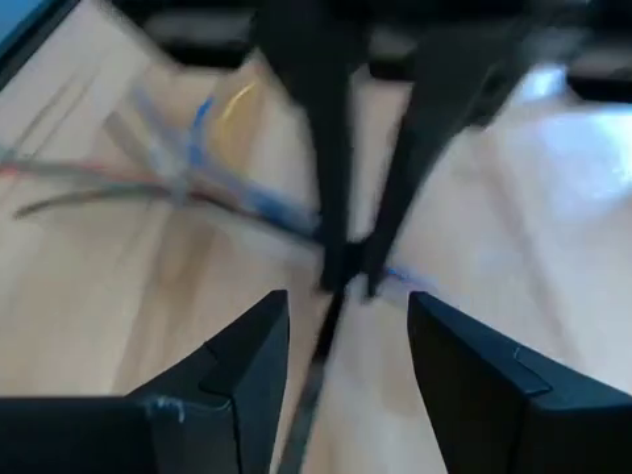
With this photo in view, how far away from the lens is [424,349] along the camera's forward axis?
0.305ft

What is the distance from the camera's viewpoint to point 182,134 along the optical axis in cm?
21.4

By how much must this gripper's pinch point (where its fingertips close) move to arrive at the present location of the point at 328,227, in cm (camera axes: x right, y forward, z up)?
(-0.6, 1.4, 2.2)

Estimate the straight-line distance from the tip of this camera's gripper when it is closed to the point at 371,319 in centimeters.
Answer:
6.2

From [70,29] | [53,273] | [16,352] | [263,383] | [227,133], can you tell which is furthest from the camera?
[70,29]

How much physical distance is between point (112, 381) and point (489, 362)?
11.6cm

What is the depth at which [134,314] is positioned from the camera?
150 millimetres

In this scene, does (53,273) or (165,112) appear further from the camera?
(165,112)

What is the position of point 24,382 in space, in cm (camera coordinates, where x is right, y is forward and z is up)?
(-8.9, 12.8, -4.5)

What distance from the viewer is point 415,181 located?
117mm

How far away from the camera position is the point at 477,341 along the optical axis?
7.6 cm

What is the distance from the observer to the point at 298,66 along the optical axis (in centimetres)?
11.9

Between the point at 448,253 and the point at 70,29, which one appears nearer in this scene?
the point at 448,253

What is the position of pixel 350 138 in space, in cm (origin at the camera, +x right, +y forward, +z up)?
(1.0, 12.1, 2.8)

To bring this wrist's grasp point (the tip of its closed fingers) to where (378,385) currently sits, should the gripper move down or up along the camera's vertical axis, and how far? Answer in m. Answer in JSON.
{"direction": "down", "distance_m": 0.034}

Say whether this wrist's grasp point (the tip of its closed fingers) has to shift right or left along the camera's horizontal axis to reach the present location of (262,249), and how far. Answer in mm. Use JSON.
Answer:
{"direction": "left", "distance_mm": 32}

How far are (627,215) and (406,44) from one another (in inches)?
7.98

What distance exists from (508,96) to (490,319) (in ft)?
0.32

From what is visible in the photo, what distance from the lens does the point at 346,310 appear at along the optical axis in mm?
169

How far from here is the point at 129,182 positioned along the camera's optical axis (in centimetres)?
18.8

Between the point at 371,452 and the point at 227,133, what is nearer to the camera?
the point at 371,452

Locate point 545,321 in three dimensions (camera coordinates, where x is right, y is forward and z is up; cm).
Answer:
(10.0, 18.5, -3.7)

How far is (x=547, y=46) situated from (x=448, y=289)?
10.3cm

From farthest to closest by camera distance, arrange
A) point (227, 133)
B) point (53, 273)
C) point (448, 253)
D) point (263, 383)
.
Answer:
point (227, 133), point (448, 253), point (53, 273), point (263, 383)

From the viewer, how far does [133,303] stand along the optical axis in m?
0.15

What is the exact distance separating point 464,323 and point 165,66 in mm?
234

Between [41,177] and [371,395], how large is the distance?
6.38 inches
